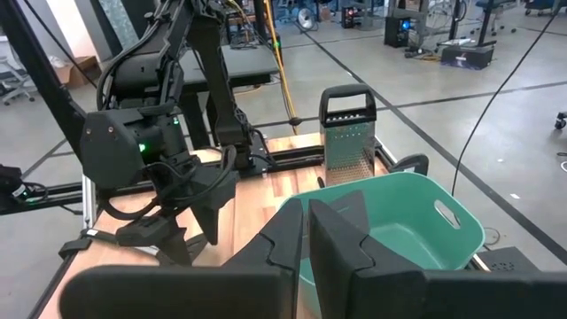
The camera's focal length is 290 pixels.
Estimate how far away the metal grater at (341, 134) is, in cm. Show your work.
Actual size ≈ 11.3 cm
Endpoints: (322, 136), (374, 132)
Size in pixels = √((374 - 322)² + (136 - 132)²) = 52 px
Depth = focal length · actual size / size in pixels = 290 · 11.3 / 52 = 63.0 cm
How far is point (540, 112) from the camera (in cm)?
259.7
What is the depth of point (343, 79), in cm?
394.5
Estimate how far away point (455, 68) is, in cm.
383.6
